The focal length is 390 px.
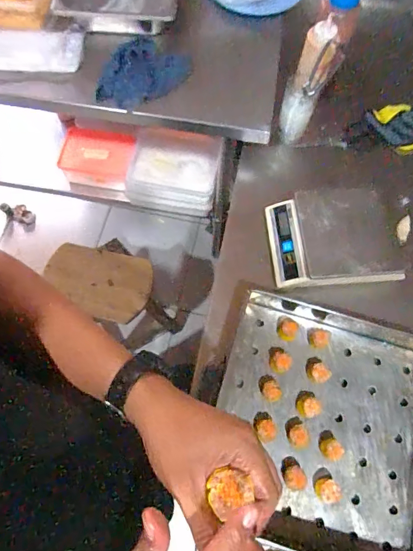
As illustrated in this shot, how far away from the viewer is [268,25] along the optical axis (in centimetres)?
86.4

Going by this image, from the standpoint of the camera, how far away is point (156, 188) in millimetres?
1204

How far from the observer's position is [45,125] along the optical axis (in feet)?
4.224

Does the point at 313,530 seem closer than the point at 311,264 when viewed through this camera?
Yes

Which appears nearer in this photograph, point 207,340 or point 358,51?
point 207,340

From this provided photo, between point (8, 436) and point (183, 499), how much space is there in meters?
0.180

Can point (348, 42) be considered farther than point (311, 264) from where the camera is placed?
Yes

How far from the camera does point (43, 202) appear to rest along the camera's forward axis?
159.4cm

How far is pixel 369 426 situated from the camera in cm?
64.8

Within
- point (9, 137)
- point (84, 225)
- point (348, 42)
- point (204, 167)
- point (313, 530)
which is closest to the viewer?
point (313, 530)

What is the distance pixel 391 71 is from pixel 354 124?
5.37 inches

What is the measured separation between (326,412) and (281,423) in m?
0.083

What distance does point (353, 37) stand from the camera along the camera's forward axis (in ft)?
2.631

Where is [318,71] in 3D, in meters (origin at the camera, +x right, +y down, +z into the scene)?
(0.217, -0.395, 0.729)

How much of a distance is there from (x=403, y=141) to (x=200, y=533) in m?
0.882

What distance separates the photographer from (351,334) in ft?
2.317

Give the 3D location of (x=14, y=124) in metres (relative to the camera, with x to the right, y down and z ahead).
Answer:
(-0.635, -0.503, 1.278)

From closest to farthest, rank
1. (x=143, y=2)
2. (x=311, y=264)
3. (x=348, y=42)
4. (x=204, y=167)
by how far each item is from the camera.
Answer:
(x=311, y=264), (x=348, y=42), (x=143, y=2), (x=204, y=167)

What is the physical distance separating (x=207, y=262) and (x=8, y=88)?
0.932 m

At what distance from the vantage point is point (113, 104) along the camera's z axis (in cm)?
79.0

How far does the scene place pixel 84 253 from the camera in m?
1.076

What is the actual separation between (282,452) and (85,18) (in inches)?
36.32

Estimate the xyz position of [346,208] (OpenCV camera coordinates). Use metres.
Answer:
(0.269, -0.128, 0.729)
